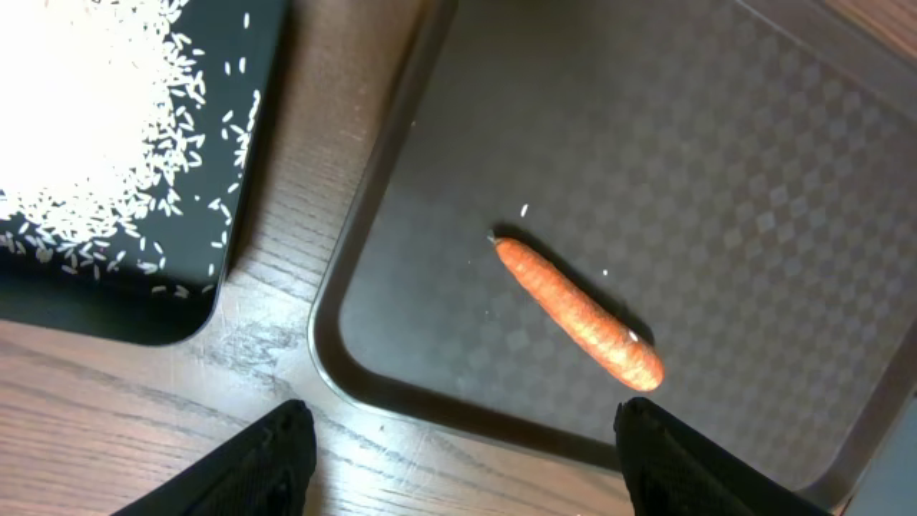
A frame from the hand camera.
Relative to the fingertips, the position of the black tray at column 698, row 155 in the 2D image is higher.
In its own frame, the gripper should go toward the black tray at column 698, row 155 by 138 millimeters right and 7 millimeters up.
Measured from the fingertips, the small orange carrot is 183 millimeters away.
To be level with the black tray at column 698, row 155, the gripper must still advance 201 millimeters.
